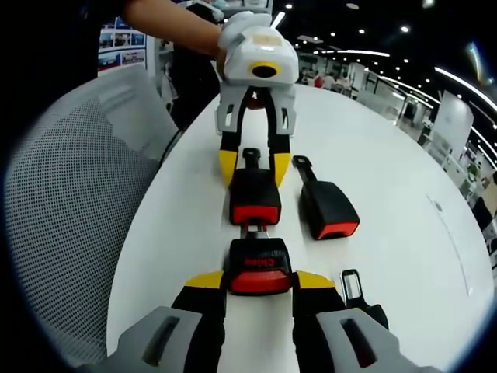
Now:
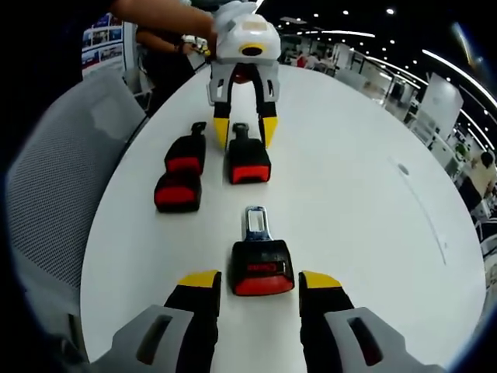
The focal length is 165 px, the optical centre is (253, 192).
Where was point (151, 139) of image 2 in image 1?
[190, 162]
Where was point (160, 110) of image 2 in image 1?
[194, 126]
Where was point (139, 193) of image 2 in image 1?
[187, 241]
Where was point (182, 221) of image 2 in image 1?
hidden
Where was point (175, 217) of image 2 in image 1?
hidden
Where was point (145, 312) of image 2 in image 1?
on the gripper
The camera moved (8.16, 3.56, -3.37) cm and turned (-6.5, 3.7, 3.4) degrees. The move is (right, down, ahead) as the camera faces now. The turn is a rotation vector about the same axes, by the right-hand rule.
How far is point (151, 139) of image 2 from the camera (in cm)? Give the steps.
Match in image 1: (190, 162)
Lens distortion: too large to triangulate
Depth ≈ 26.7 cm
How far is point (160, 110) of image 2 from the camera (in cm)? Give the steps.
Match in image 1: (194, 126)
Lens distortion: too large to triangulate
Depth ≈ 36.1 cm
